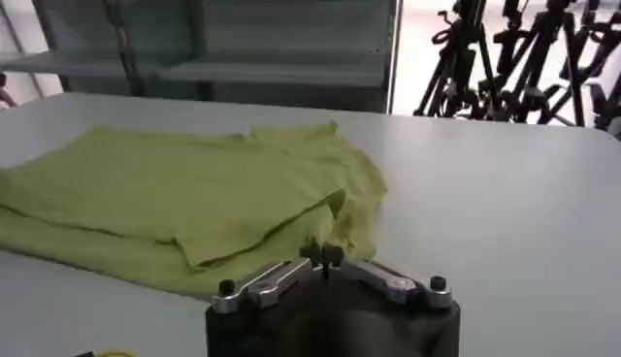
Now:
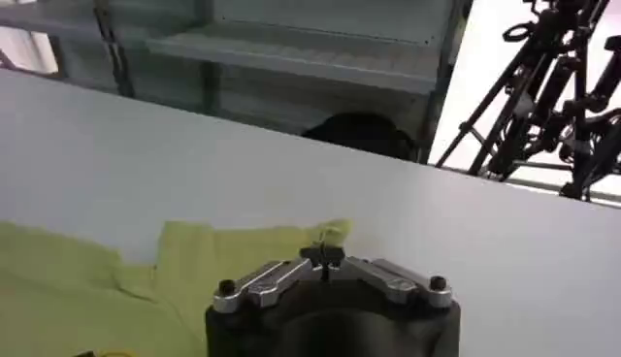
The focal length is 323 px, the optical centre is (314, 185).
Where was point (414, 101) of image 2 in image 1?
[374, 97]
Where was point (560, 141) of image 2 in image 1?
[482, 112]
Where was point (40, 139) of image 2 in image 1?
[140, 122]
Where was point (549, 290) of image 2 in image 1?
[416, 146]
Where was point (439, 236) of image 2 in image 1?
[368, 135]
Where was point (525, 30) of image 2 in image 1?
[446, 34]
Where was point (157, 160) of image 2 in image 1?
[214, 124]
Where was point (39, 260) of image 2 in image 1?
[179, 159]
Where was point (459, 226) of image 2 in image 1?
[379, 132]
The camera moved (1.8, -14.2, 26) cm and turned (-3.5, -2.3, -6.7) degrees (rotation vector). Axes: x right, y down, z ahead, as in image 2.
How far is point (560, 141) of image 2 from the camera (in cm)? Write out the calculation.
Match in image 1: (482, 112)
Lens distortion: small
With the camera's turn undone = (482, 112) rotated by (3.5, 2.3, 6.7) degrees = (510, 111)
Shift in x = 510 - 560 = -50 px
Pixels from centre = 510 - 314 = 196 px
Depth = (focal length * move right - pixels from centre * move ahead) / shift = (323 * 1.8 - 196 * 26) / (-50) = (581.4 - 5096) / (-50) = -4514.6 / (-50) = 90.3 cm
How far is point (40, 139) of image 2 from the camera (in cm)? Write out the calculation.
Match in image 1: (140, 122)
Lens distortion: small
With the camera's turn undone = (140, 122) rotated by (3.5, 2.3, 6.7) degrees = (163, 84)
Shift in x = 163 - 40 = 123 px
Pixels from centre = 163 - 314 = -151 px
Depth = (focal length * move right - pixels from centre * move ahead) / shift = (323 * 1.8 - (-151) * 26) / 123 = (581.4 - (-3926)) / 123 = 4507.4 / 123 = 36.6 cm
